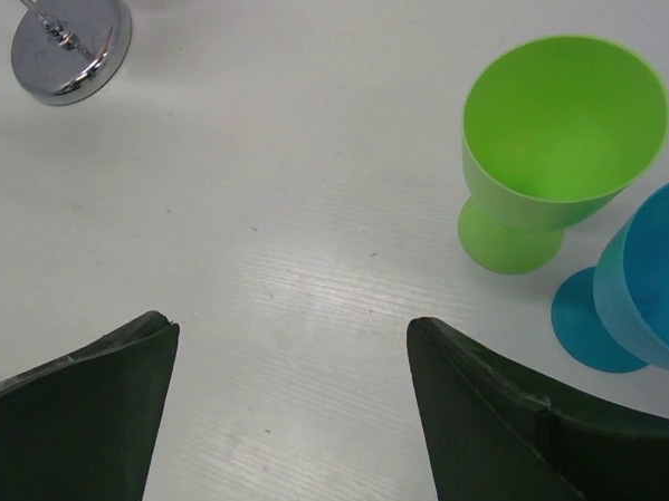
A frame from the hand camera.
(1) Which side of the image, left or right, is farther from the green cup @ column 566, row 112?
Solution: left
(2) If the blue cup @ column 668, row 309 tows the green cup @ column 566, row 112 behind it, which way is the pair heading in the image, right or left?
Solution: right
